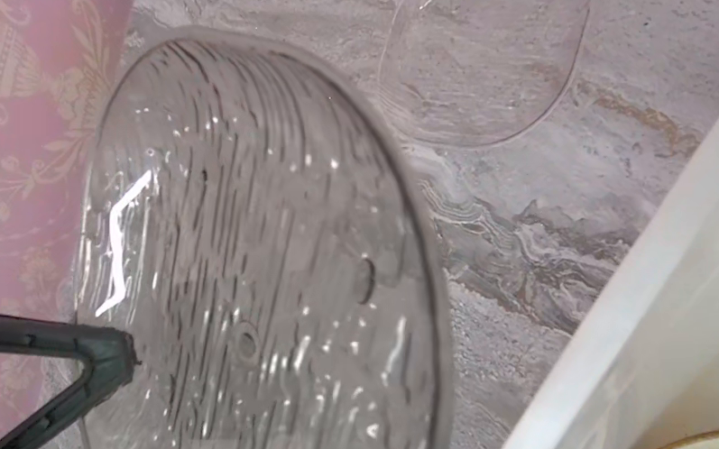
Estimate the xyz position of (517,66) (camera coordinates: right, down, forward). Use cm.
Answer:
(10.4, -10.1, 44.5)

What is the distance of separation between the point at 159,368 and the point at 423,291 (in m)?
0.109

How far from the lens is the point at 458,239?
1.434 ft

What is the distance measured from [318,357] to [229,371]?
3.7 cm

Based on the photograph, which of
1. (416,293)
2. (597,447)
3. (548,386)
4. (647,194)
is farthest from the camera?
(647,194)

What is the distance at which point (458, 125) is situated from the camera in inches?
18.01

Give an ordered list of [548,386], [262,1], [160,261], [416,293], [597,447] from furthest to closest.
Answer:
[262,1], [597,447], [548,386], [160,261], [416,293]

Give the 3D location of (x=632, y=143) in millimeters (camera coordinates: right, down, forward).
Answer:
(158, -45, 397)

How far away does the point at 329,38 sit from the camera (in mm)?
540

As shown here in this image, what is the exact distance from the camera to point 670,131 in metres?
0.389

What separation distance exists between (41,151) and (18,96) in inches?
2.58

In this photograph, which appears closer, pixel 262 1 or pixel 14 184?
pixel 262 1

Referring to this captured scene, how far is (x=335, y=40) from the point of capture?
53.7 cm

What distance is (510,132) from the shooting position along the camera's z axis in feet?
1.434

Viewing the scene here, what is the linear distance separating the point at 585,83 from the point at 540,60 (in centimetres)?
3.4

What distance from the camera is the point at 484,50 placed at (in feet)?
1.514

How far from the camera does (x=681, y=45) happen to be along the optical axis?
0.398 meters

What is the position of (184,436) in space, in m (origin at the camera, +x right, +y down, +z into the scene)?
(-0.054, 0.061, 0.178)

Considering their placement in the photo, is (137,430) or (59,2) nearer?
(137,430)

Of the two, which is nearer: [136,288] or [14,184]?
[136,288]

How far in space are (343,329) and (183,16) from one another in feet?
1.992

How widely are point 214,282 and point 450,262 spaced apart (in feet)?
0.929

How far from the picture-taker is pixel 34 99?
69.0cm
